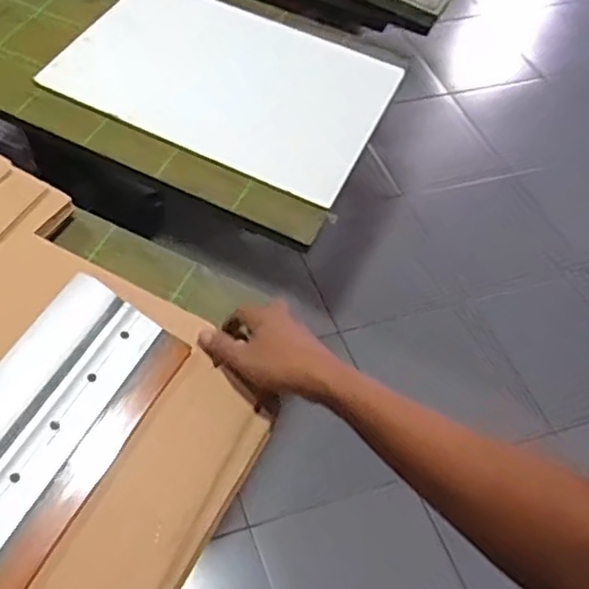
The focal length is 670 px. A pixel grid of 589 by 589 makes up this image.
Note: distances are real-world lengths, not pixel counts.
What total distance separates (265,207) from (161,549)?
1.343ft

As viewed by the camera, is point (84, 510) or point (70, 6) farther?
point (70, 6)

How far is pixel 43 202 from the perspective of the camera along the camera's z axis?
0.670 m

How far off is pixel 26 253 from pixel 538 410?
1629 millimetres

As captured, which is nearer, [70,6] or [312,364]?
[312,364]

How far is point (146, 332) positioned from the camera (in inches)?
23.04

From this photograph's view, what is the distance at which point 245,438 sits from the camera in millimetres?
584

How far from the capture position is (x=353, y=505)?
1563 millimetres

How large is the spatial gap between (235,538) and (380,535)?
328 millimetres

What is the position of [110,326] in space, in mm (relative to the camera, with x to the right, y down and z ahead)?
(-164, 28, 577)

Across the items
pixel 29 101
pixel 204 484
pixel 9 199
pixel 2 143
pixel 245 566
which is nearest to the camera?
pixel 204 484

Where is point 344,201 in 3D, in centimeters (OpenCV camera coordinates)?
(15.5, -31.0, 229.1)

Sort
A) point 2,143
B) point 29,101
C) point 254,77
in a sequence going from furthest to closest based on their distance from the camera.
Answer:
1. point 2,143
2. point 254,77
3. point 29,101

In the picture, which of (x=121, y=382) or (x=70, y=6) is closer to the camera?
(x=121, y=382)

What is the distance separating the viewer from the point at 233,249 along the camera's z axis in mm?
1690

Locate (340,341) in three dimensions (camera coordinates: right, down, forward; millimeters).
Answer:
(111, 123, 1772)

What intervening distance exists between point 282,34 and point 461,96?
1735 mm

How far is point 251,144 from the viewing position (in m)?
1.126

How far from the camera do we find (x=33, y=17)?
35.53 inches

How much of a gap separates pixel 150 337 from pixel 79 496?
0.148m

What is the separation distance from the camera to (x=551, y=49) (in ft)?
8.611

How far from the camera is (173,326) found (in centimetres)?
61.6

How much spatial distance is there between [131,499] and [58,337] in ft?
0.495
